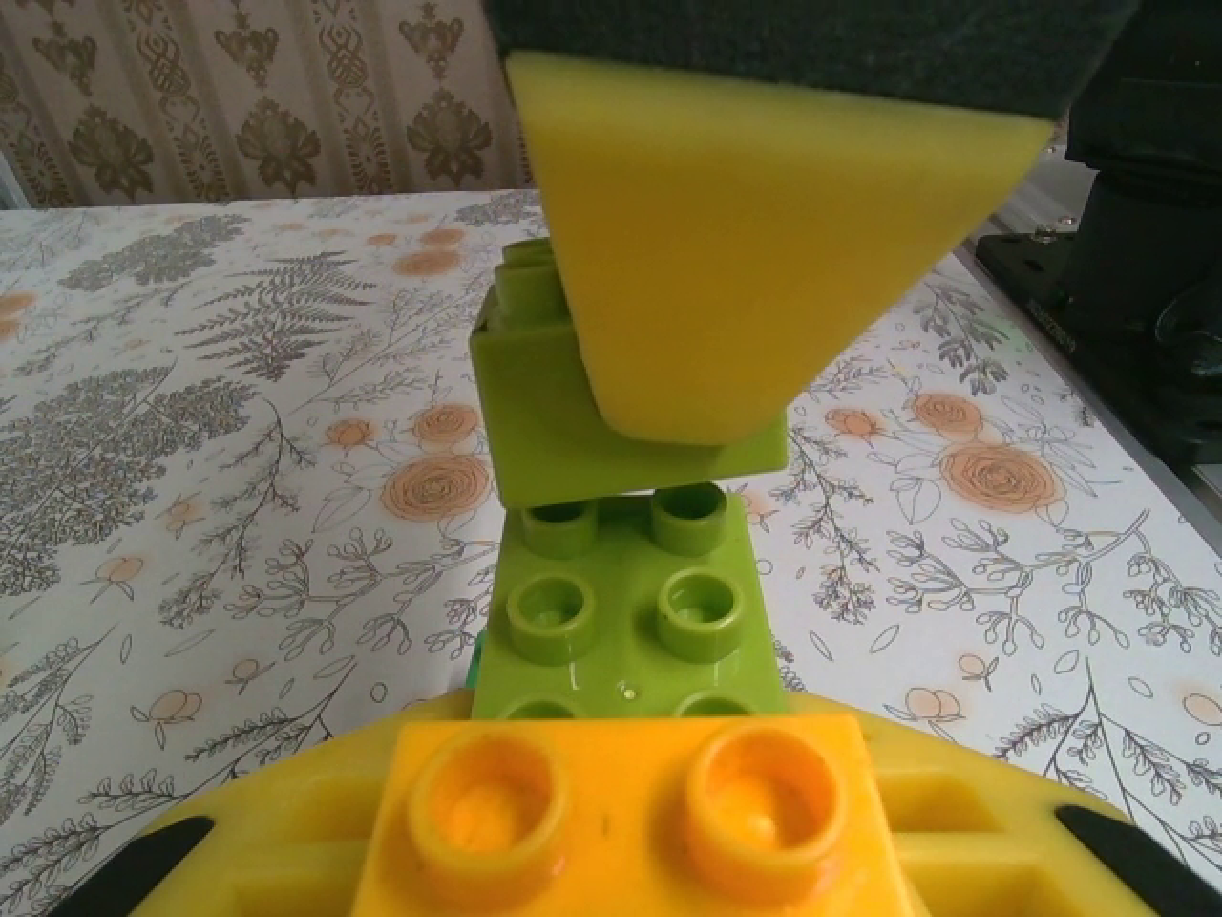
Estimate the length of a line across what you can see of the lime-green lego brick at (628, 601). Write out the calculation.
Physical span ≈ 3.1 cm
Edges: (491, 606), (761, 597)
Span in the image = √((761 − 491)² + (606 − 597)²) = 270 px
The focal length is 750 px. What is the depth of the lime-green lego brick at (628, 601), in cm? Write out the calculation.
Depth = focal length × physical span / span in the image = 750 × 3.1 / 270 = 8.6 cm
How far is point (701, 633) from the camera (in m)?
0.076
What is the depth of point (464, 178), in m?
0.614
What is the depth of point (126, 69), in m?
0.569
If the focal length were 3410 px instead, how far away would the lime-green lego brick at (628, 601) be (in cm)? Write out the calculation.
Depth = focal length × physical span / span in the image = 3410 × 3.1 / 270 = 39.2 cm
